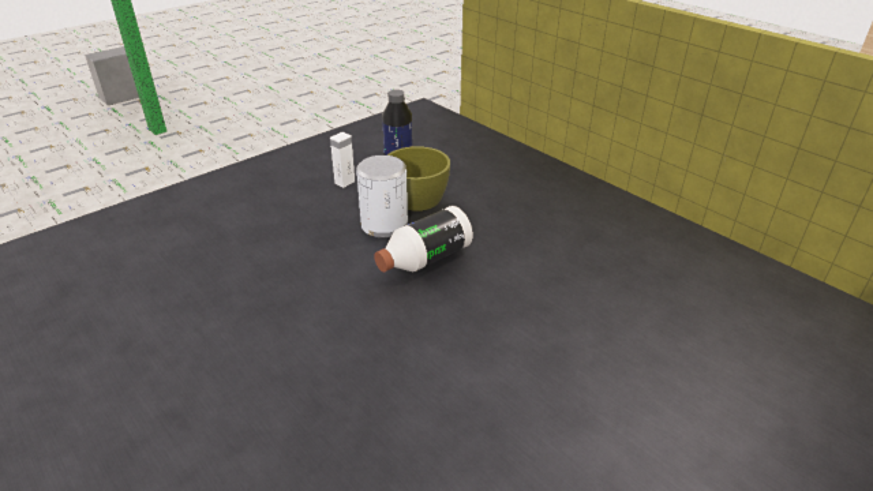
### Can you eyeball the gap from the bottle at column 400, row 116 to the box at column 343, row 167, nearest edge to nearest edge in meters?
0.09 metres

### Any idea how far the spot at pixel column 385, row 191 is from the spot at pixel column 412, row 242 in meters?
0.10 metres

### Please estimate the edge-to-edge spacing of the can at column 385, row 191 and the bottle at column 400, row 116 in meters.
0.16 metres

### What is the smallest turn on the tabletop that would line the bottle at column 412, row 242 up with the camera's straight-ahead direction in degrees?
52 deg

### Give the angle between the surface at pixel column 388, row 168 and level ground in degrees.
1 deg

